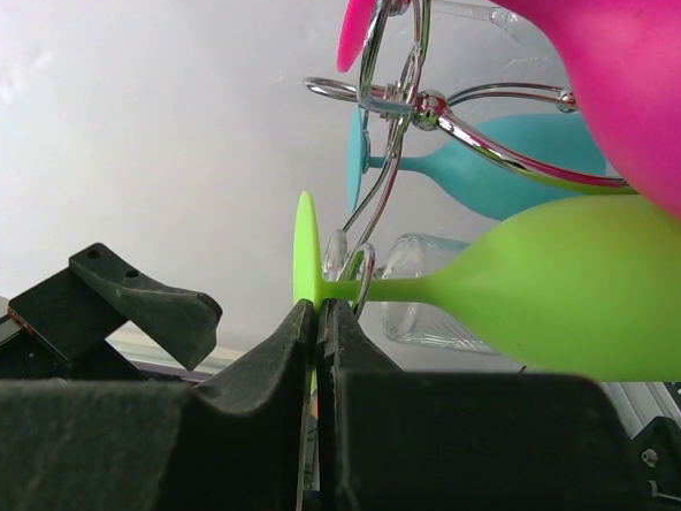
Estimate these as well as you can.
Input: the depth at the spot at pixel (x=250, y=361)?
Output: Relative to the camera, the spot at pixel (x=250, y=361) sits at a depth of 8.9 cm.
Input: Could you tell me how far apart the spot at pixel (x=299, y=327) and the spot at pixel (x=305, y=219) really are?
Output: The spot at pixel (x=299, y=327) and the spot at pixel (x=305, y=219) sit about 6.3 cm from each other.
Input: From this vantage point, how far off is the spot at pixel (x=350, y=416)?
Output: From the lens, the spot at pixel (x=350, y=416) is about 3.7 cm away.
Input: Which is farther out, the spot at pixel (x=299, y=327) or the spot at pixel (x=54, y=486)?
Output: Comparing how far the spot at pixel (x=299, y=327) and the spot at pixel (x=54, y=486) are from the camera, the farther is the spot at pixel (x=299, y=327).
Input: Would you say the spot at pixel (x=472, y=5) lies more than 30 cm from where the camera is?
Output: Yep
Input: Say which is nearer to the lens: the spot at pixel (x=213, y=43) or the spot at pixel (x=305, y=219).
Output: The nearer to the camera, of the spot at pixel (x=213, y=43) and the spot at pixel (x=305, y=219), is the spot at pixel (x=305, y=219).
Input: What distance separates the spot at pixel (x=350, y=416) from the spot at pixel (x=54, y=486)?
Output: The segment joining the spot at pixel (x=350, y=416) and the spot at pixel (x=54, y=486) has a length of 2.1 cm.
